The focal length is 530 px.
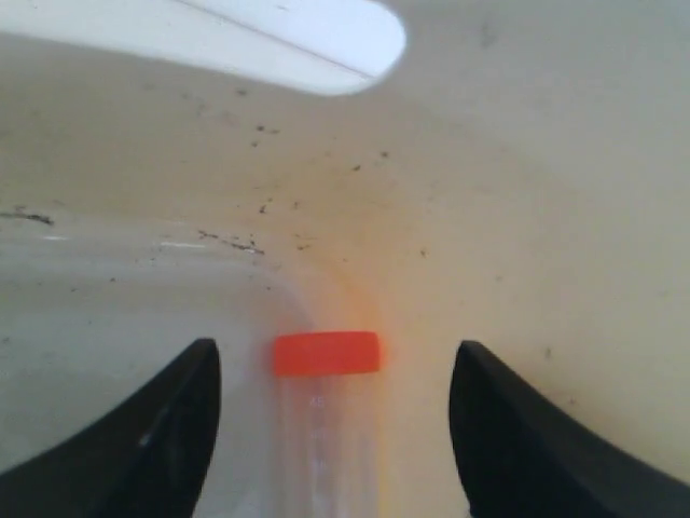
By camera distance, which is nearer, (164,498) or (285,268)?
(164,498)

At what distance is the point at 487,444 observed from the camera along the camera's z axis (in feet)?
0.319

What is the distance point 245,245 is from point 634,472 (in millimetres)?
125

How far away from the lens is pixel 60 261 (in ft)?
0.498

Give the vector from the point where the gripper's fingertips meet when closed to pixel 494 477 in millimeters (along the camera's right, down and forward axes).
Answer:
(27, 11, -26)

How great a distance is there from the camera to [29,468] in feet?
0.225

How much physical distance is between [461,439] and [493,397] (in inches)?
0.83

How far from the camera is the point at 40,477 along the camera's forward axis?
0.217 feet

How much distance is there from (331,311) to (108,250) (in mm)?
72

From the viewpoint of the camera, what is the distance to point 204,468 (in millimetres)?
105

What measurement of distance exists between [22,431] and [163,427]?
0.279 ft

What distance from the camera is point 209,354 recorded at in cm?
10.6

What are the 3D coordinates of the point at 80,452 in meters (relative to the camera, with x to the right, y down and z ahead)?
(-0.036, 0.029, 0.073)

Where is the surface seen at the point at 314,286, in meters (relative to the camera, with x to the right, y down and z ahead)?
(-0.010, 0.017, 0.179)

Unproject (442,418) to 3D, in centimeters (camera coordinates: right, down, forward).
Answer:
(2.9, 5.4, 15.7)

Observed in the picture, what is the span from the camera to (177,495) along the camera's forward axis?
0.089m

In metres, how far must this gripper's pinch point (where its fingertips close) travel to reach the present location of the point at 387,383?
0.059

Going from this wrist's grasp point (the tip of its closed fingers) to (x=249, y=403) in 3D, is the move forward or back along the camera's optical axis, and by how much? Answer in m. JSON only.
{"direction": "forward", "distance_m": 0.043}

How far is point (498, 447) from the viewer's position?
0.302 ft

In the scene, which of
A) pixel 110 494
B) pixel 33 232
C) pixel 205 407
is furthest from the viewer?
pixel 33 232

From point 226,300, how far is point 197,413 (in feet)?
0.237

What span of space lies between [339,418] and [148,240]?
82mm

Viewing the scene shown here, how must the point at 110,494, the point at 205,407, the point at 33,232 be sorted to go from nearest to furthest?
the point at 110,494 → the point at 205,407 → the point at 33,232

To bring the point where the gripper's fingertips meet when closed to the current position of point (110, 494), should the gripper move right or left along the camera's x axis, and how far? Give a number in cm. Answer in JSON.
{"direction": "left", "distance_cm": 2.7}

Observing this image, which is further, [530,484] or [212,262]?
[212,262]

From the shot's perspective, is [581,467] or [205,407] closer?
[581,467]

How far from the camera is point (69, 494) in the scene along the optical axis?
6.2 cm
